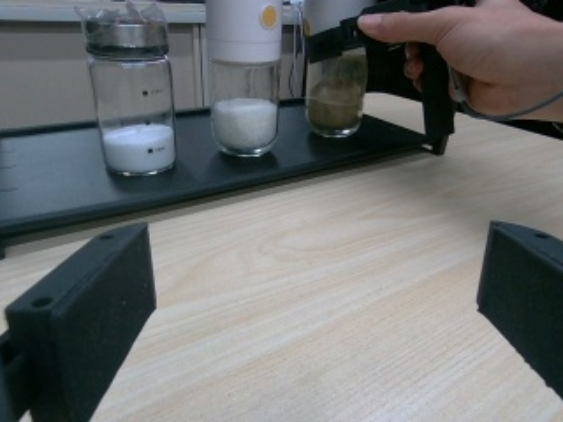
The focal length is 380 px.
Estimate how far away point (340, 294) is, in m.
0.198
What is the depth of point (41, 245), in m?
0.224
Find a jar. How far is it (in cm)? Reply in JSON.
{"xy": [125, 36], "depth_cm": 24.6}
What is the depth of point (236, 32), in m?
0.276
